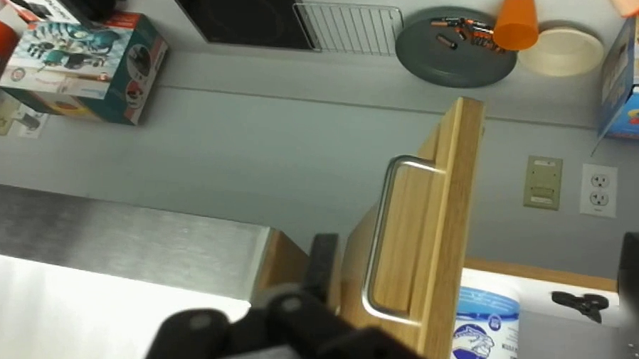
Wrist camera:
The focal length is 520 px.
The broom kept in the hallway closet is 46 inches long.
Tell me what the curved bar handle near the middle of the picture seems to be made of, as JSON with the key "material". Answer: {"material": "metal"}
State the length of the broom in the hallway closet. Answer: 46 inches
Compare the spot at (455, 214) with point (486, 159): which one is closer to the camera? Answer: the spot at (455, 214)
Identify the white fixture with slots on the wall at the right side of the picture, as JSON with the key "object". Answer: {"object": "electrical outlet"}
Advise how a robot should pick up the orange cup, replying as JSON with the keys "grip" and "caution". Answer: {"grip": "close the fingers gently around its sides", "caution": "avoid squeezing hard or knocking the small items beside it"}
